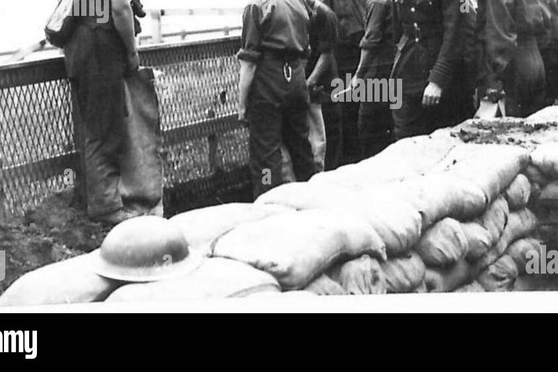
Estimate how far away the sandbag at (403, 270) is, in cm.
478.1
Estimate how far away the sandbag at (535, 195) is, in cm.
538.3
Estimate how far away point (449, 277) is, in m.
4.957
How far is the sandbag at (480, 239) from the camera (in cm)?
502.3
